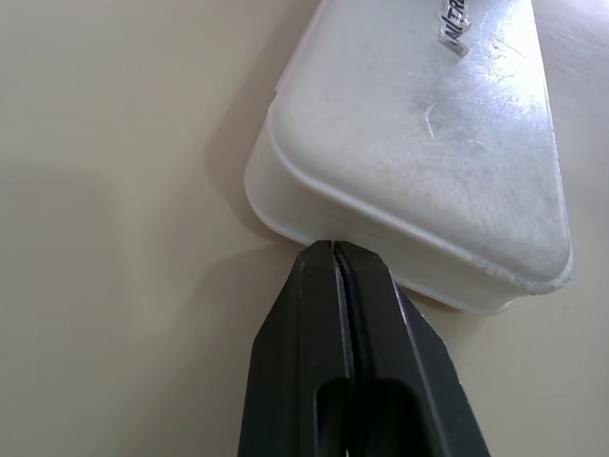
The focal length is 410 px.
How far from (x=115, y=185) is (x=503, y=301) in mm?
99

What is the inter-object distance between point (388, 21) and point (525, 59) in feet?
0.173

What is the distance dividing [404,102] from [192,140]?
5.5cm

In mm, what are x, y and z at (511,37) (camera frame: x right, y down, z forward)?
(69, -64, 136)

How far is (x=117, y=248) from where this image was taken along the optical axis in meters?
0.088

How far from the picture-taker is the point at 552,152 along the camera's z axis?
11.5 centimetres

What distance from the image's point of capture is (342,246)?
0.083 meters

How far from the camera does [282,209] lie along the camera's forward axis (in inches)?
3.68

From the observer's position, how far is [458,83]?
0.112 metres

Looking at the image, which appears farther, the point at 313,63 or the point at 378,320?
the point at 313,63

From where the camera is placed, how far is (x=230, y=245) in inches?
3.86

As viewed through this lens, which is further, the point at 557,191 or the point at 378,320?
the point at 557,191

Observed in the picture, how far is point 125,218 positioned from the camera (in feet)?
0.302

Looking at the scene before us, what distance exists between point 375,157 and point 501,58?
0.072 metres

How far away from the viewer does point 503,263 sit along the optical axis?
0.091 meters

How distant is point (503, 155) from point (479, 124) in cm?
1.0

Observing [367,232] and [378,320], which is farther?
[367,232]

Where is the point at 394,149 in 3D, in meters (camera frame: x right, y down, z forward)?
(0.020, -0.017, 0.091)

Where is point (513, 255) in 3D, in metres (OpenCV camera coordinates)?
(0.046, 0.006, 0.091)

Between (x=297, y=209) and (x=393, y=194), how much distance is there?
2.1 cm

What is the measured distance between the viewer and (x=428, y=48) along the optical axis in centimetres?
11.4
